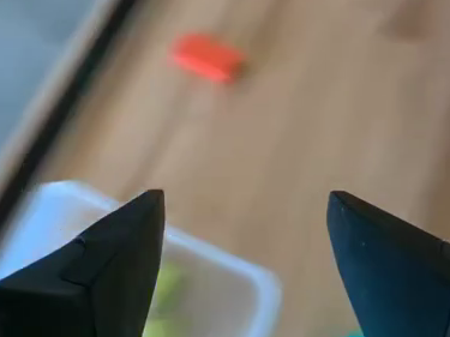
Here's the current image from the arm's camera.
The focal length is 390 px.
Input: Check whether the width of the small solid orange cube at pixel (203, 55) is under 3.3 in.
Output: Yes
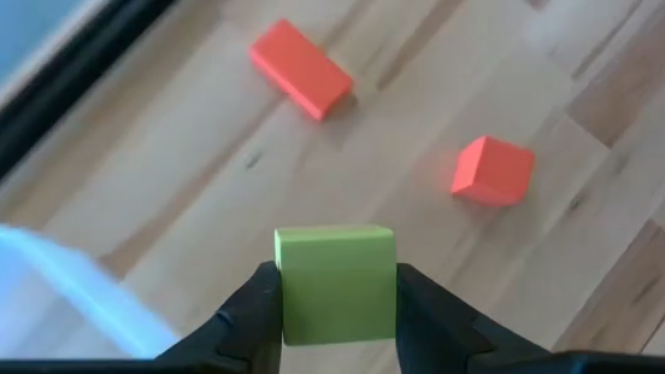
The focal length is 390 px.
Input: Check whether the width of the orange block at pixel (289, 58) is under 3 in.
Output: Yes
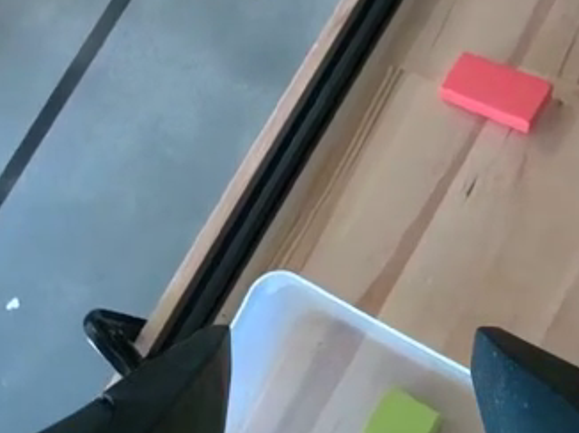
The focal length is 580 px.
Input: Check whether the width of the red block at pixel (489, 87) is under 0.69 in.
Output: No
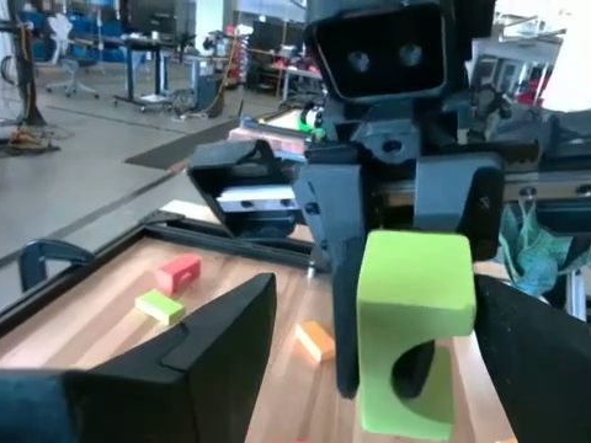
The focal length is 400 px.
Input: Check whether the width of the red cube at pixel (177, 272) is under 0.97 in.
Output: No
